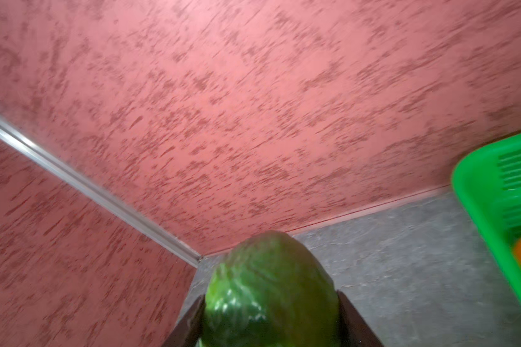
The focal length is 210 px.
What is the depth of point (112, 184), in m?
0.669
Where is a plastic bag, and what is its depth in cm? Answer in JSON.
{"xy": [271, 298], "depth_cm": 6.9}
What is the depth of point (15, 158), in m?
0.581
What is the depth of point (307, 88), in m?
0.367
